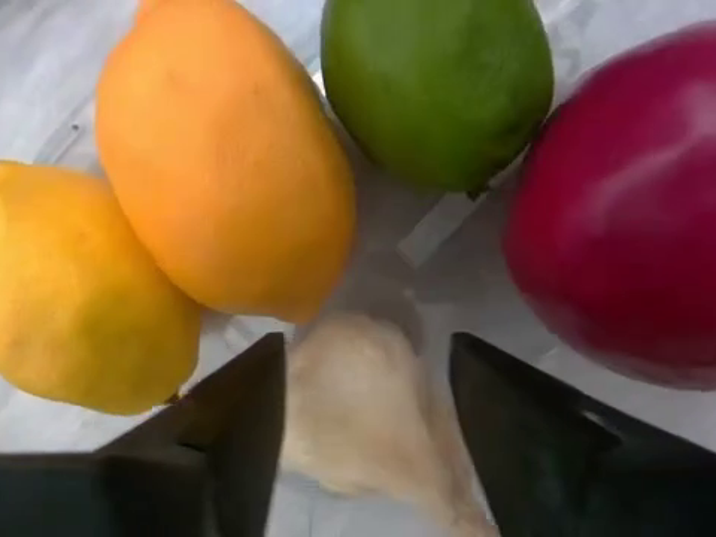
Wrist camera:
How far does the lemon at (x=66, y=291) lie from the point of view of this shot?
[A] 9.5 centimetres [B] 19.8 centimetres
A

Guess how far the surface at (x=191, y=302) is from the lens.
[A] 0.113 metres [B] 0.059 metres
A

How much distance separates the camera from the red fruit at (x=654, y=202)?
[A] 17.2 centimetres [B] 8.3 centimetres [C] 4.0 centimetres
B

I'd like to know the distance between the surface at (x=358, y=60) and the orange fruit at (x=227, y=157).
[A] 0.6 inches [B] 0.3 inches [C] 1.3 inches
C

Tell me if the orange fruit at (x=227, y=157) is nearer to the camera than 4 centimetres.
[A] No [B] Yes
A

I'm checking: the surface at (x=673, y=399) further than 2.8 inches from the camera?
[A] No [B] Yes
B

